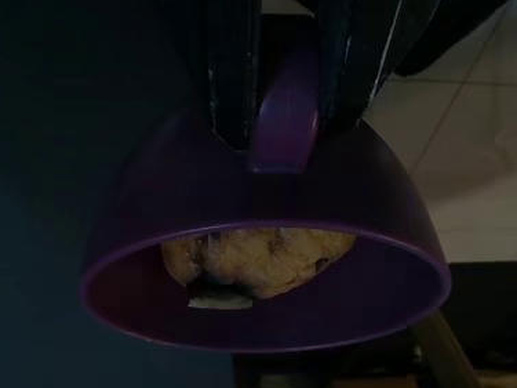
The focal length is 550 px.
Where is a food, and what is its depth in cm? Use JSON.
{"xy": [228, 268], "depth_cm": 15.8}
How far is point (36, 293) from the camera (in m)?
0.36
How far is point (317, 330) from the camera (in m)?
0.18
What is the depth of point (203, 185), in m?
0.10
